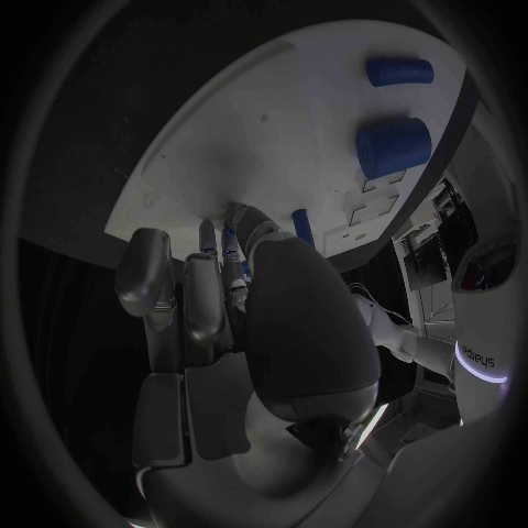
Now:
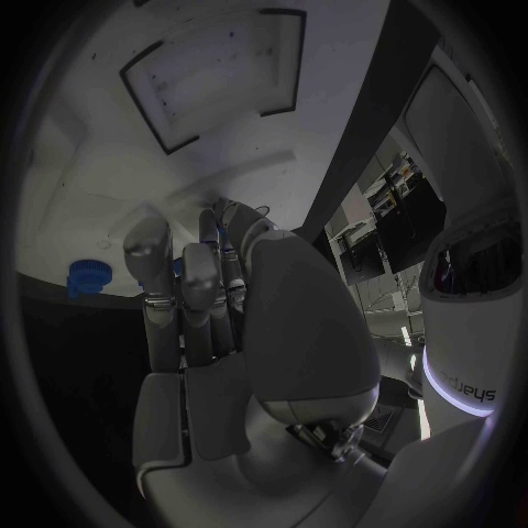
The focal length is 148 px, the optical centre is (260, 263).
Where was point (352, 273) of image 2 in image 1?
[415, 277]
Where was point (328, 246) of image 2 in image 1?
[393, 249]
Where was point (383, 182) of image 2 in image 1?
[443, 185]
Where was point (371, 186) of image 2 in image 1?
[432, 190]
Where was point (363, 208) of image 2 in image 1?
[427, 210]
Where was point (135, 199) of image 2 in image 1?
[314, 232]
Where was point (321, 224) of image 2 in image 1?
[390, 237]
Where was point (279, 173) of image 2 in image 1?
[375, 221]
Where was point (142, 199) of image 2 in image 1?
[317, 232]
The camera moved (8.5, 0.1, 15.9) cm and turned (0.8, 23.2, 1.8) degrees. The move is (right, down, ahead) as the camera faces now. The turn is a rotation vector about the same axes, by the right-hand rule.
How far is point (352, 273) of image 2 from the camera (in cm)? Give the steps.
Same point in image 1: (415, 277)
Lens distortion: too large to triangulate
Depth ≈ 144.9 cm
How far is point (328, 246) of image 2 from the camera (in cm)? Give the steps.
Same point in image 1: (393, 249)
Lens distortion: too large to triangulate
Depth ≈ 132.2 cm
